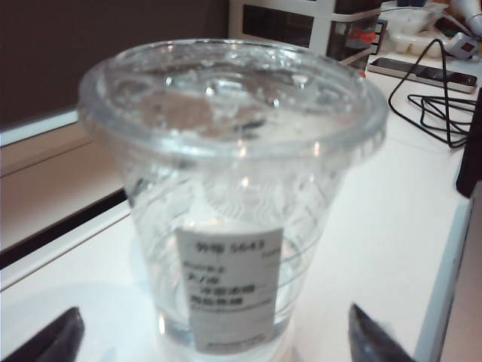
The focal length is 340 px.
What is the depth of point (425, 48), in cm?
62.6
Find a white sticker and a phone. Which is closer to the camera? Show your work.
White sticker: at (230, 271), depth ≈ 10.4 cm
Phone: at (461, 82), depth ≈ 52.7 cm
Comparison: 10.4 < 52.7
Answer: white sticker
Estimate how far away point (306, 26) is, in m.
0.395
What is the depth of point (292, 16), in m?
0.401
